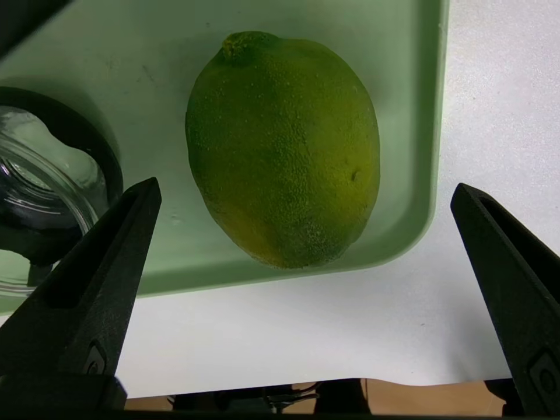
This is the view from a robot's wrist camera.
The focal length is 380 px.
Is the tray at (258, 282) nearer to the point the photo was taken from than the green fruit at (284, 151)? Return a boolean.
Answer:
False
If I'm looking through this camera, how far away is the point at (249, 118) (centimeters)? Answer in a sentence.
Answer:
Along the camera's viewing axis, the point at (249, 118) is 10.0 cm out.
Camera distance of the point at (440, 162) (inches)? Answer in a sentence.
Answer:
From the lens, the point at (440, 162) is about 6.8 in away.
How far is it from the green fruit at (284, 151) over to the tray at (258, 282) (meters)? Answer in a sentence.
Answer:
Between the green fruit at (284, 151) and the tray at (258, 282), the distance is 0.123 m.
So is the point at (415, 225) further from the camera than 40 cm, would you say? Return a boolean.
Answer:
False
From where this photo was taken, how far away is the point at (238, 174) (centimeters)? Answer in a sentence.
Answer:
The range from the camera to the point at (238, 174) is 10.5 cm.
